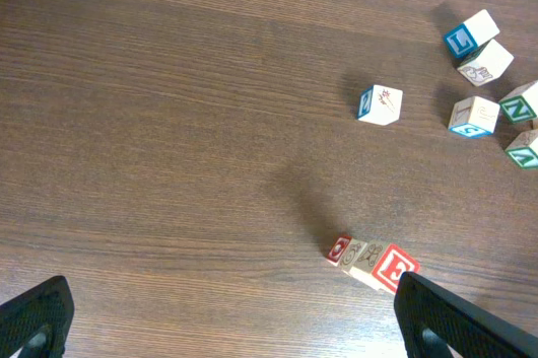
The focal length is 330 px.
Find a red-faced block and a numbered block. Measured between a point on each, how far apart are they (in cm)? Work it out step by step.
Red-faced block: pixel (333, 257), depth ≈ 32.1 cm
Numbered block: pixel (477, 29), depth ≈ 34.1 cm
Offset in the image plane ≈ 28.0 cm
Depth offset = 34.1 − 32.1 = 2.0 cm
Straight-line distance = √(offset in the image plane² + depth offset²) = √(28.0² + 2.0²) = 28.1 cm
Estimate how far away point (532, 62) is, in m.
0.377
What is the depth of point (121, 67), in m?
0.338
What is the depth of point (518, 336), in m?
0.060
